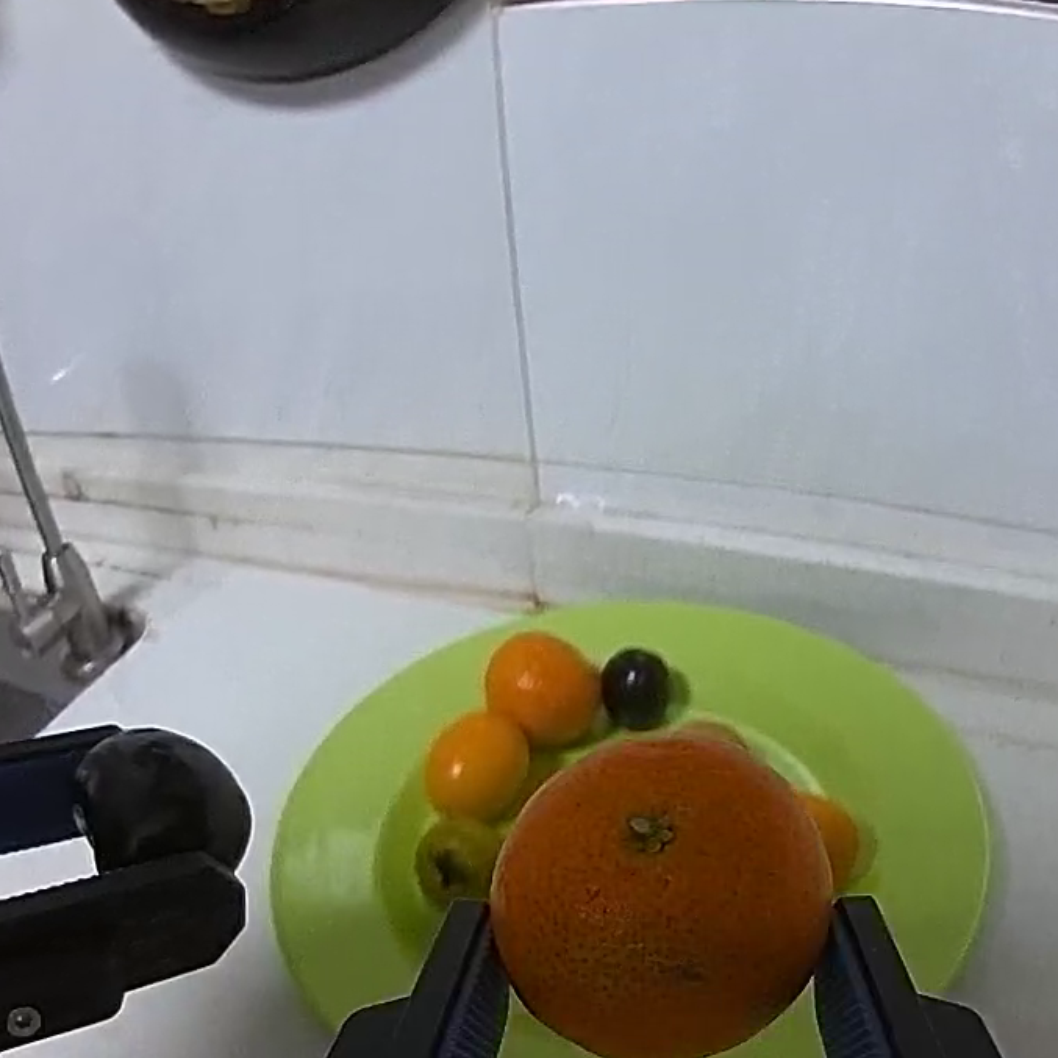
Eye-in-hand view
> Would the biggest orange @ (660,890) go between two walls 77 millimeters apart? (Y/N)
Y.
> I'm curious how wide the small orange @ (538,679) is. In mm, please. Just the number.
41
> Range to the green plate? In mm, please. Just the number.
328
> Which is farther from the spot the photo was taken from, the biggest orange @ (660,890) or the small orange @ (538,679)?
small orange
